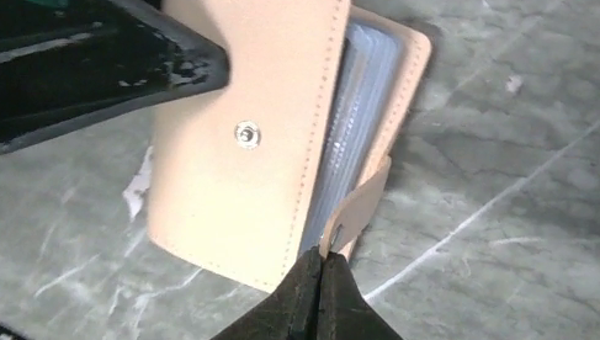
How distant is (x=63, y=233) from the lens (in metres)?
0.257

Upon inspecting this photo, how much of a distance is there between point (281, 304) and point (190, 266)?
0.147 meters

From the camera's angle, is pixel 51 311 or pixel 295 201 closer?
pixel 295 201

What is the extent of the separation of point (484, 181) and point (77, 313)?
0.686 ft

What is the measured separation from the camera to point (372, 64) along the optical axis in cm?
16.9

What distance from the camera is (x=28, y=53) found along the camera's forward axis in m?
0.152

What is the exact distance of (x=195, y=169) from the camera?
193mm

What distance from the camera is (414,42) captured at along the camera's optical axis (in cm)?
17.6

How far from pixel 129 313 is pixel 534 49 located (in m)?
0.213

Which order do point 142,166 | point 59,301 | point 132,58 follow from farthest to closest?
point 59,301, point 142,166, point 132,58

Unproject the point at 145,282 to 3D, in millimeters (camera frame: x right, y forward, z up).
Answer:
(-71, 253, -53)

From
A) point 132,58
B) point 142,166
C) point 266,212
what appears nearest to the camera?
point 132,58

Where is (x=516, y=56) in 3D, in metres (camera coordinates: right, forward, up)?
(0.071, 0.170, 0.037)

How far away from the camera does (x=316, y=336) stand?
3.48 inches

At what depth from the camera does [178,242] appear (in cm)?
20.5

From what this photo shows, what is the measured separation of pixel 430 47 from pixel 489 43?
1.9cm

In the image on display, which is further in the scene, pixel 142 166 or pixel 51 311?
pixel 51 311

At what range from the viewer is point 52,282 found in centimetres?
27.1

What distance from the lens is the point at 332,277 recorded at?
11.9 centimetres

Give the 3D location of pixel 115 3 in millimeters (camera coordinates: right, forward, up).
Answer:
(-50, 153, 46)

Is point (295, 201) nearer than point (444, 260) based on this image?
Yes

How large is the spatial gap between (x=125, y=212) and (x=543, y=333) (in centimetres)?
18.3

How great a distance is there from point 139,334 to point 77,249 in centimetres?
5.1
